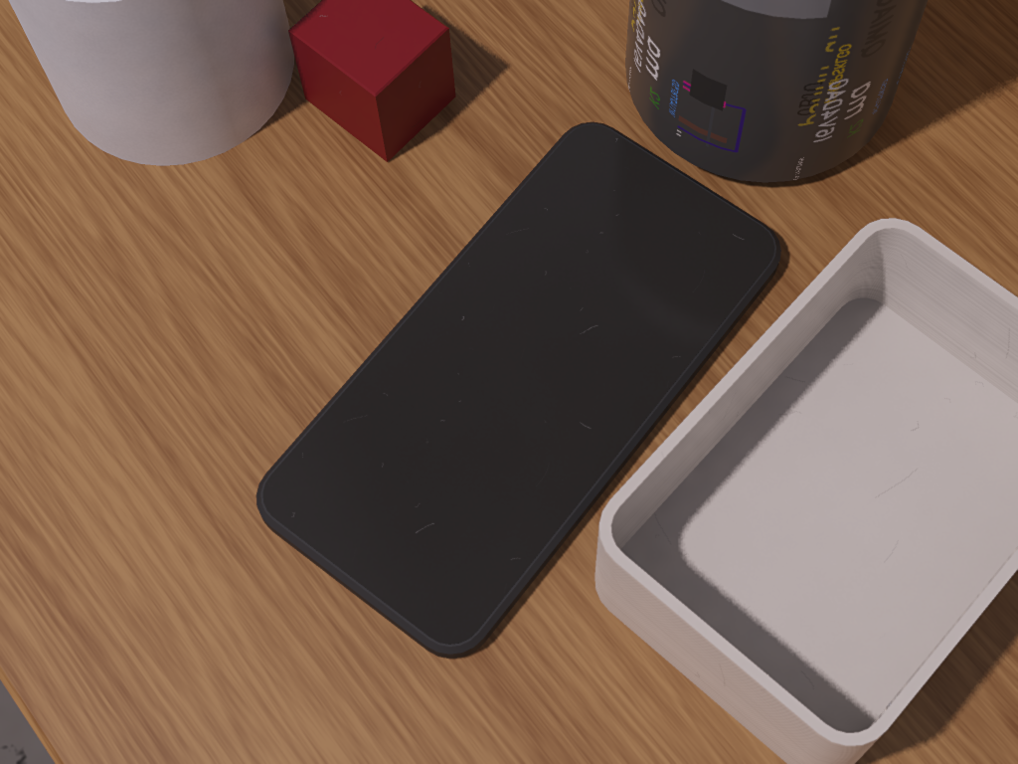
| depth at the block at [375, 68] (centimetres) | 43.1 |
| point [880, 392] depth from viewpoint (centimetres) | 42.4 |
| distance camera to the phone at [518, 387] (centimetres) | 42.1 |
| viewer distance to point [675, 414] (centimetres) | 42.6 |
